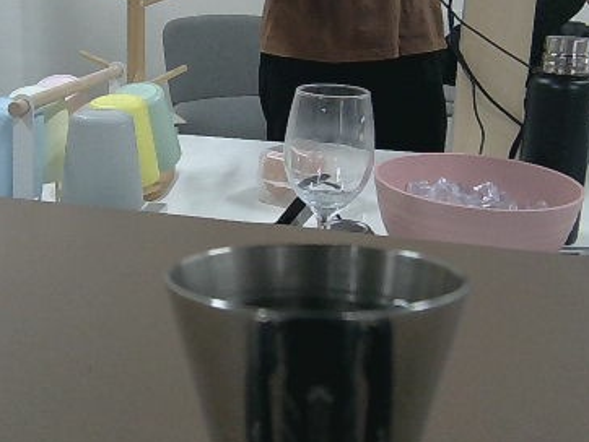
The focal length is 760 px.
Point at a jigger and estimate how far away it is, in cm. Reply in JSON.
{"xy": [316, 343], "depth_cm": 14.0}
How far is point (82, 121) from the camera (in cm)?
66.8
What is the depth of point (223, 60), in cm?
232.5
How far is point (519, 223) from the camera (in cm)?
65.2
